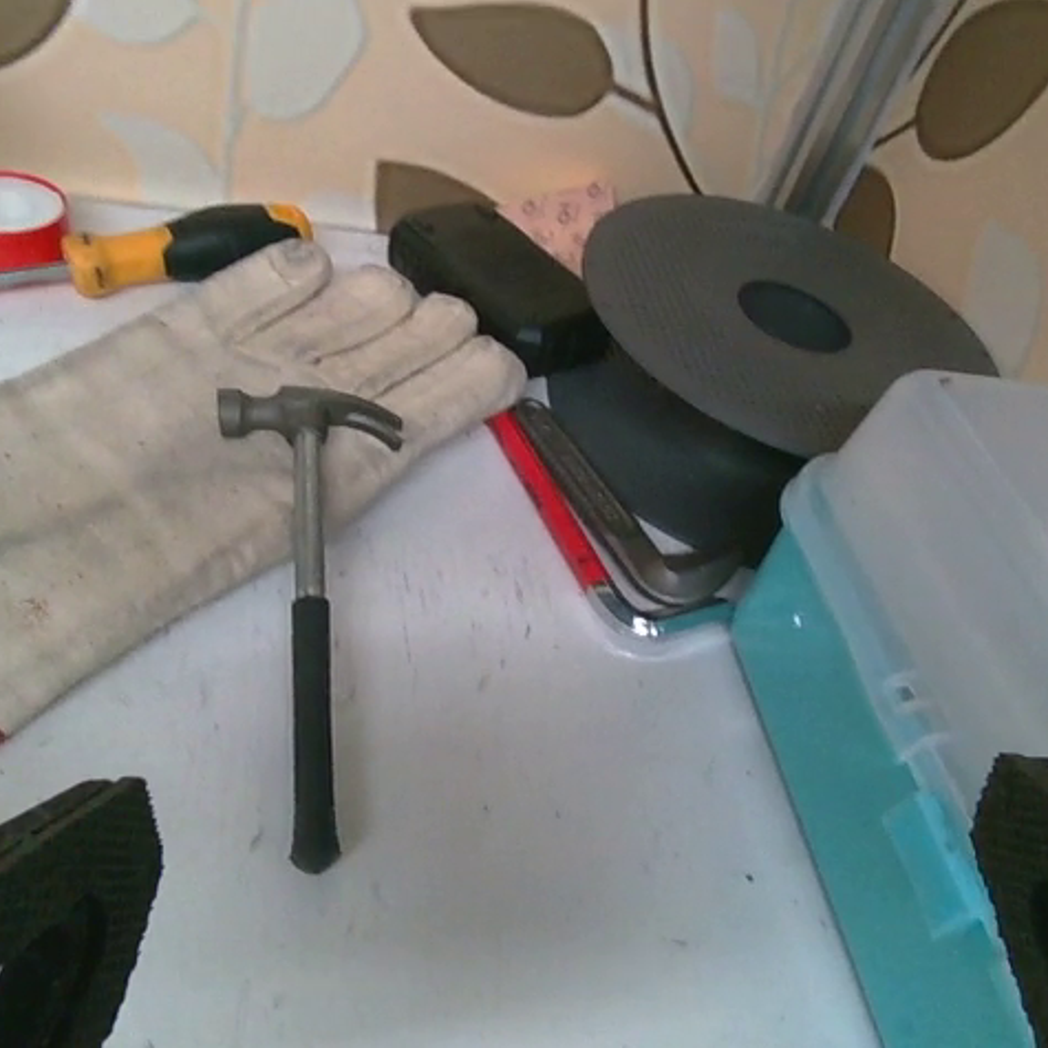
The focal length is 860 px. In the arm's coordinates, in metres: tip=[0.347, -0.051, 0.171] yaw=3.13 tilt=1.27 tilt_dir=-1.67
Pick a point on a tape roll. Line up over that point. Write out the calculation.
Tape roll: at (1, 219)
Spot straight below the gripper: below the picture
Offset right in the picture ≈ -0.209 m
Offset up in the picture ≈ 0.298 m
Picture right, in the arm's axes = (cos(yaw), sin(yaw)) = (cos(3.13), sin(3.13)) = (-1.000, 0.012)
Picture up, in the arm's axes = (-sin(yaw), cos(yaw)) = (-0.012, -1.000)
Move = offset right × picture right + offset up × picture up = -0.209 × (-1.000, 0.012) + 0.298 × (-0.012, -1.000) = (0.205, -0.301) m
Goal = tip + move = (0.347, -0.051) + (0.205, -0.301) = (0.552, -0.352) m
Distance to move = √(0.205² + (-0.301)²) = 0.364 m
Lined up before the move (within 0.02 m)? 0.364 ≥ 0.02, so no
